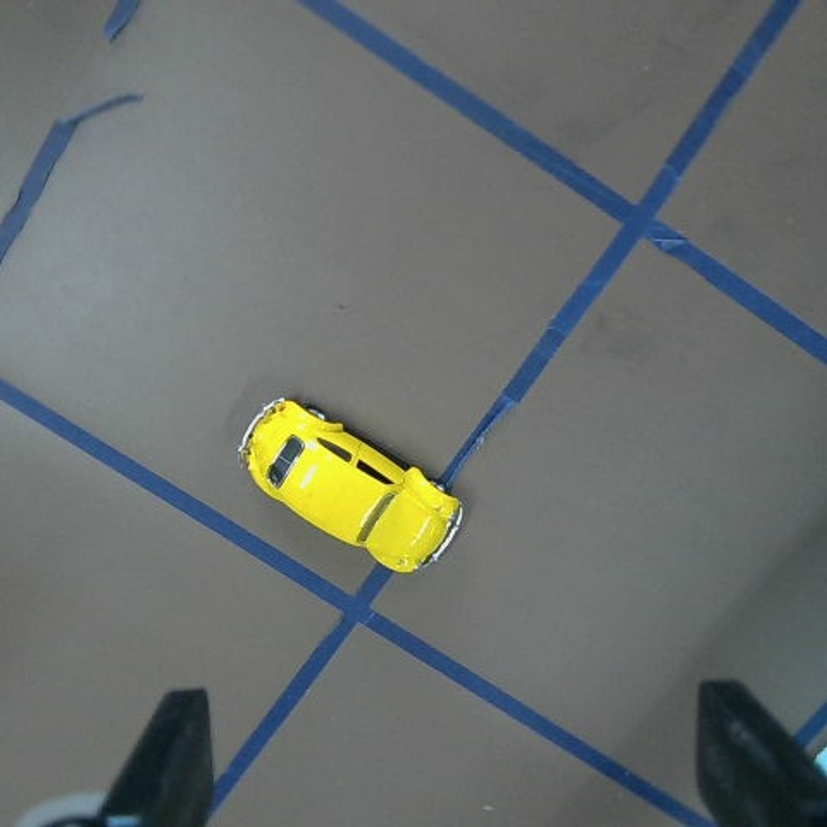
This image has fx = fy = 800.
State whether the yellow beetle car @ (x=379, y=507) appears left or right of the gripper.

Left, that's it.

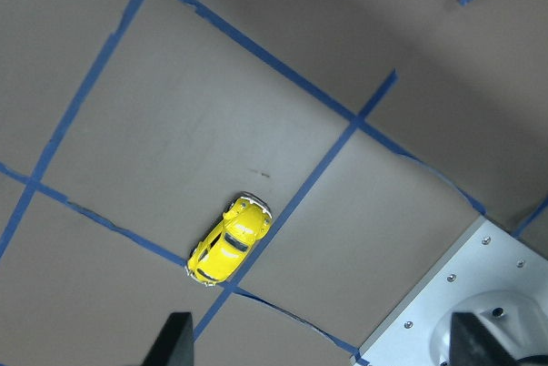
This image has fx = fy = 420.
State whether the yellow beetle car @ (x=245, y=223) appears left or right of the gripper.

Left, that's it.

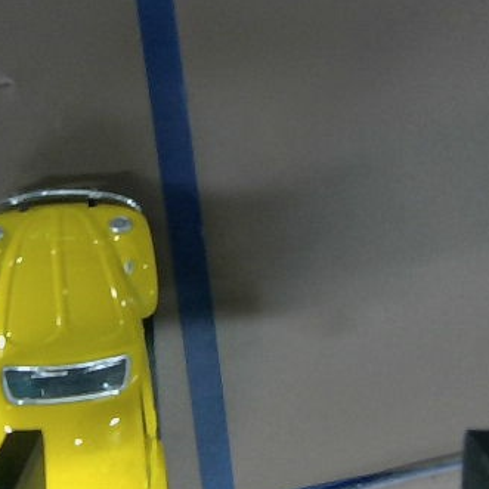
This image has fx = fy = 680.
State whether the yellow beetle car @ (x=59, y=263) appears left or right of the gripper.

Left, that's it.

